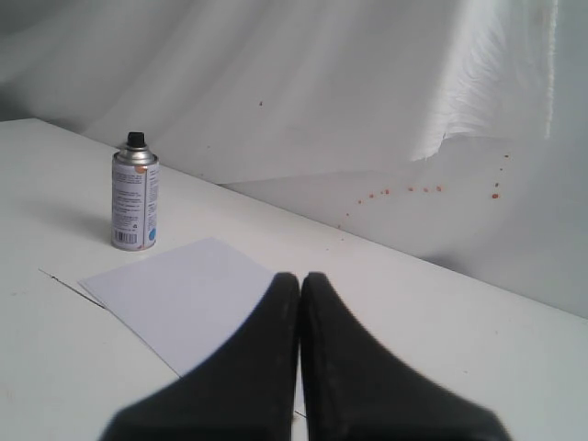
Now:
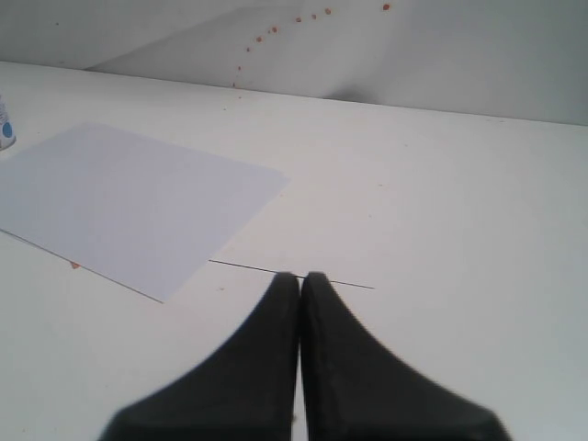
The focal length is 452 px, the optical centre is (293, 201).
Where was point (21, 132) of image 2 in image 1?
[161, 237]
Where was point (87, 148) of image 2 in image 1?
[210, 263]
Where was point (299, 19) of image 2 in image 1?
[411, 189]
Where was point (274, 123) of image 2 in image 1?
[370, 275]
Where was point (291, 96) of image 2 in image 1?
[389, 249]
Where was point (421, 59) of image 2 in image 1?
[522, 248]
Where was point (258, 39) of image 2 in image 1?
[371, 196]
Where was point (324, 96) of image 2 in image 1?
[420, 256]
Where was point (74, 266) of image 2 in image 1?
hidden
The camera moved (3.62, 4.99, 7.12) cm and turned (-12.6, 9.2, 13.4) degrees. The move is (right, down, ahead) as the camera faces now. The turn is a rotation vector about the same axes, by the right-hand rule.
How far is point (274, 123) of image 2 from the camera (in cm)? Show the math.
Match in image 1: (370, 275)
Lens distortion: small
Without the rotation = (370, 275) rotated by (12.6, -9.2, -13.4) degrees = (300, 164)
Disparity in y = 164 - 123 = 41 px
Pixels from centre = 164 - 201 = -37 px
Depth = (focal length * move down - pixels from centre * move ahead) / disparity = (452 * 4.99 - (-37) * 7.12) / 41 = (2255.48 - (-263.44)) / 41 = 2518.92 / 41 = 61.4 cm
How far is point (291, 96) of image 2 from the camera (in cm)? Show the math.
Match in image 1: (389, 249)
Lens distortion: small
Without the rotation = (389, 249) rotated by (12.6, -9.2, -13.4) degrees = (312, 135)
Disparity in y = 135 - 96 = 39 px
Pixels from centre = 135 - 201 = -66 px
Depth = (focal length * move down - pixels from centre * move ahead) / disparity = (452 * 4.99 - (-66) * 7.12) / 39 = (2255.48 - (-469.92)) / 39 = 2725.4 / 39 = 69.9 cm
